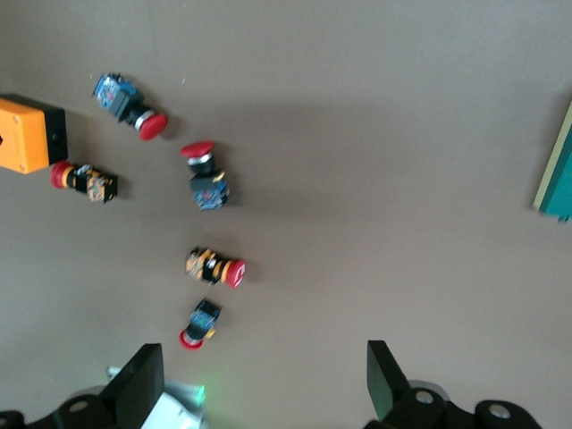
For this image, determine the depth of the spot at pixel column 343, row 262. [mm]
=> Roughly 449 millimeters.
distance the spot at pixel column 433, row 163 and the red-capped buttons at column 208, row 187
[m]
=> Somewhere around 0.255 meters.
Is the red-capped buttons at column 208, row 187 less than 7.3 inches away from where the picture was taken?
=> No.
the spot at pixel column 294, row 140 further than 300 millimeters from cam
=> Yes.
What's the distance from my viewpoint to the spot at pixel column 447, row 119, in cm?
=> Maybe 35.2 centimeters.
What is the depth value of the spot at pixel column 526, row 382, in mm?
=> It's 471 millimeters away.
